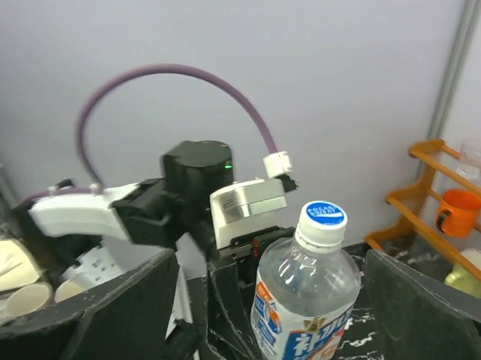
Looking from the bottom of the picture upward, is the white cap located at column 323, row 220 seen later than the bottle located at column 307, row 287?
[1] no
[2] yes
2
Measuring distance in pixels from the image's bottom edge, which of the bottle located at column 307, row 287 or the white cap located at column 323, row 220 is closer?
[1] the white cap
[2] the bottle
2
